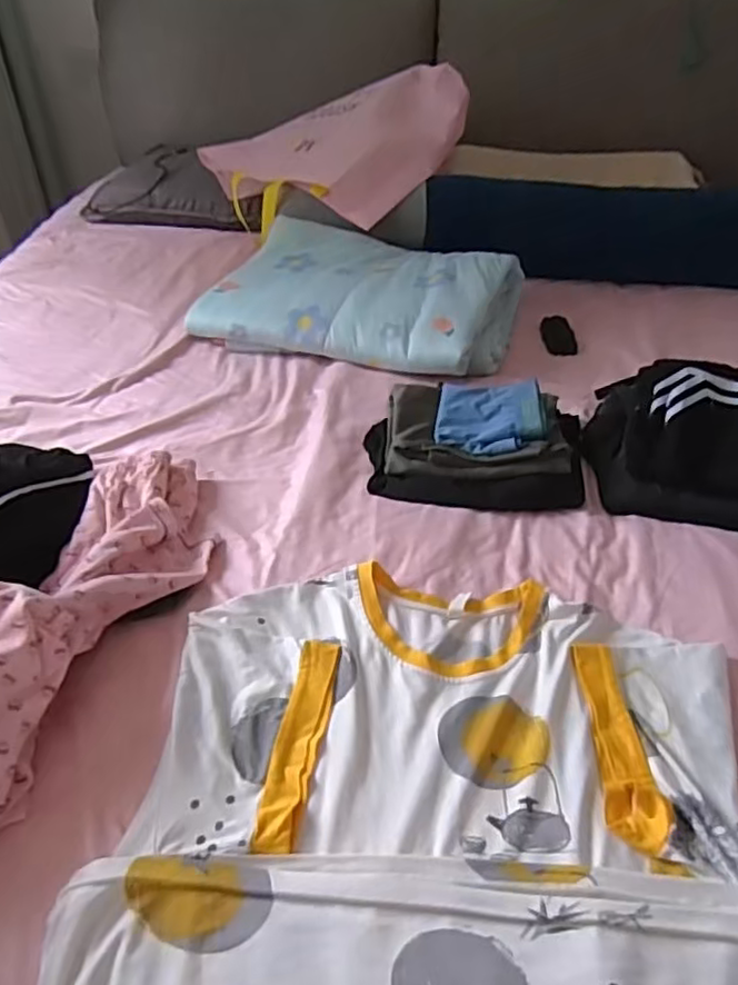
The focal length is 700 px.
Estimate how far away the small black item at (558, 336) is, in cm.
126.1
